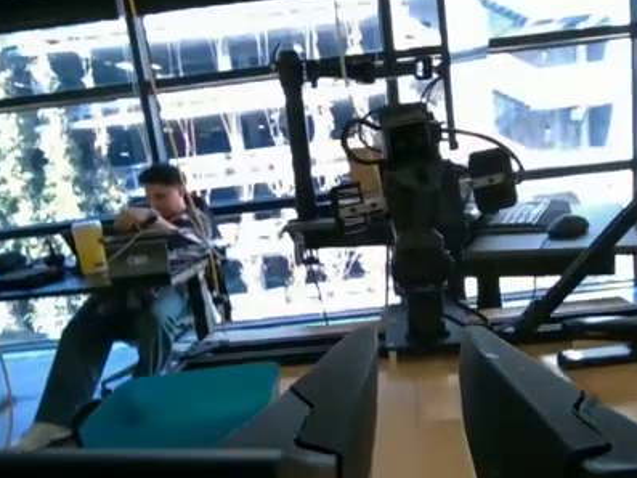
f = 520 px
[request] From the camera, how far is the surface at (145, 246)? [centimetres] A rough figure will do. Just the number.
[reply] 212
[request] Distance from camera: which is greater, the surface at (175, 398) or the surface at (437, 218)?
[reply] surface at (175, 398)
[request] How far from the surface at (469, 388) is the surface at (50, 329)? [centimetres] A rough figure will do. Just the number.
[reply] 392
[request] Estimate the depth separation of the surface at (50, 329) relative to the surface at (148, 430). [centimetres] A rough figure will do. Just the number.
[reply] 302
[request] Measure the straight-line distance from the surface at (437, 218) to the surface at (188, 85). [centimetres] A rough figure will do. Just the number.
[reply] 328
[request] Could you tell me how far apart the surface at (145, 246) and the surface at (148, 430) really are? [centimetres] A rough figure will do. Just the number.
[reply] 168
